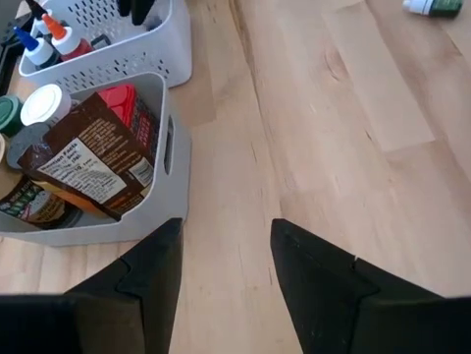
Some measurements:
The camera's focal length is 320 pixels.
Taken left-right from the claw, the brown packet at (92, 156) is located 3.8 in to the left.
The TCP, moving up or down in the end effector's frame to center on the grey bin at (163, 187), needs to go 1.4 in down.
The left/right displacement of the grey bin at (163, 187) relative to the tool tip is 1.5 in to the left.
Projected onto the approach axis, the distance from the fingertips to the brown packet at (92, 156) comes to 5.8 in.
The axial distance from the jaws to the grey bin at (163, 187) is 5.4 in.
